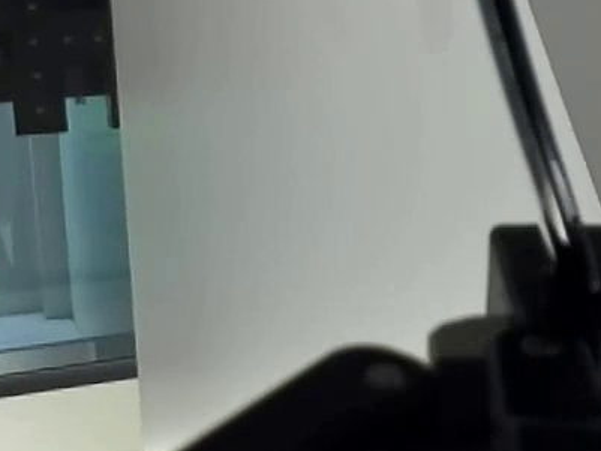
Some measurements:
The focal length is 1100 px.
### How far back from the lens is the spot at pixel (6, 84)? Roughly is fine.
The spot at pixel (6, 84) sits about 3.8 m away.

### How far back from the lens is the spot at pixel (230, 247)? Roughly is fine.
The spot at pixel (230, 247) sits about 1.3 m away.

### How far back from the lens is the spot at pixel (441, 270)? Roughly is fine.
The spot at pixel (441, 270) sits about 0.7 m away.

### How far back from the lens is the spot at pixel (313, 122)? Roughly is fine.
The spot at pixel (313, 122) sits about 0.9 m away.

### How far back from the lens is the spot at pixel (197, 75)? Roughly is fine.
The spot at pixel (197, 75) sits about 1.3 m away.

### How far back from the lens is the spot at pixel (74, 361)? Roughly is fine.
The spot at pixel (74, 361) sits about 4.2 m away.

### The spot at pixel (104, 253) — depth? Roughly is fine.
The depth is 4.2 m.

